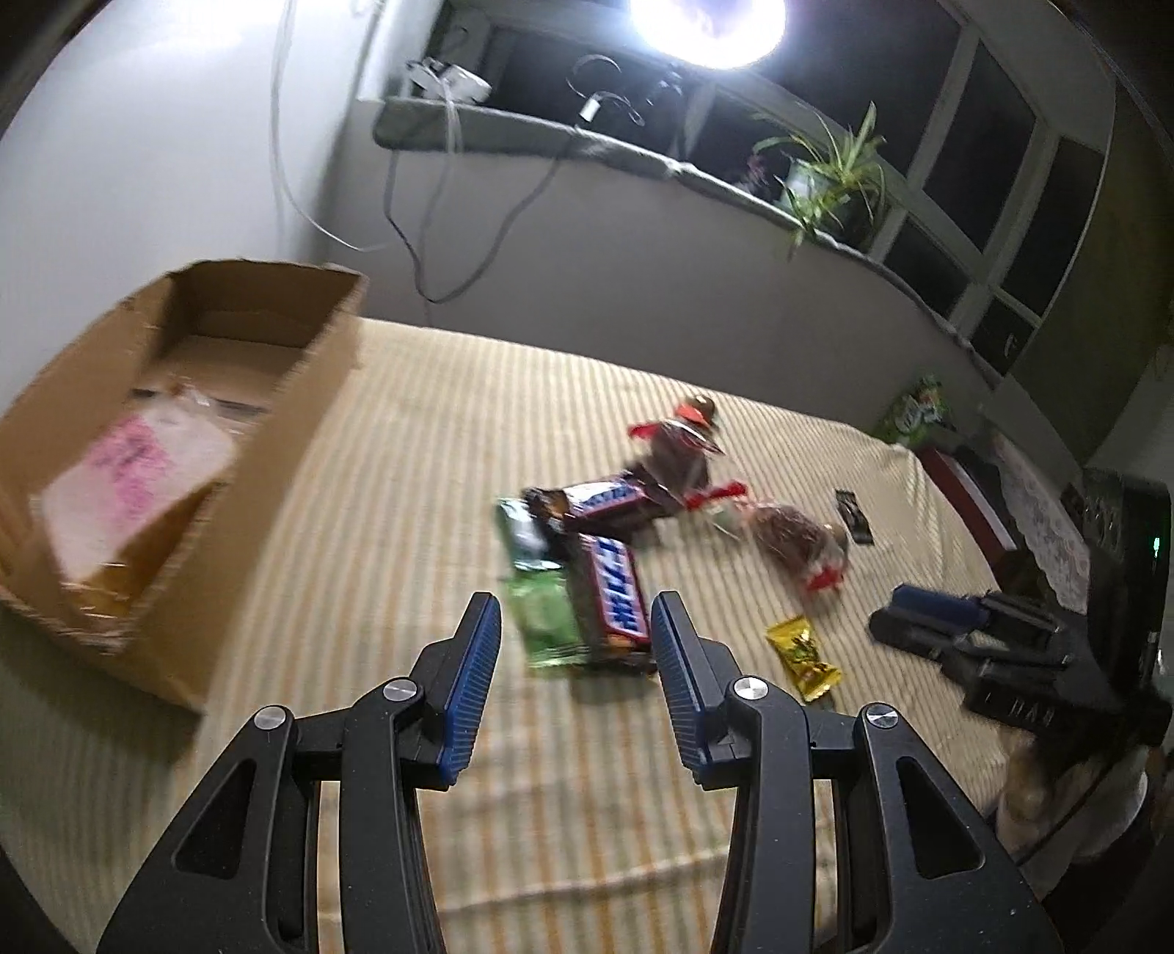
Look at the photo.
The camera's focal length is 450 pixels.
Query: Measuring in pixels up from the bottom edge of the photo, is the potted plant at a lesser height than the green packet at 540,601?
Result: No.
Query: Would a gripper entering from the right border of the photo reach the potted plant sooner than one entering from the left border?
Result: Yes.
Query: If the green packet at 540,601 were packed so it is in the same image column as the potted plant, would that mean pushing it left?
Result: No.
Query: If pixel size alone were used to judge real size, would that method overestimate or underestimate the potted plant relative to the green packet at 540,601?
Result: Underestimate.
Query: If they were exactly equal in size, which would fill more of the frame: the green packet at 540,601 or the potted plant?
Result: The green packet.
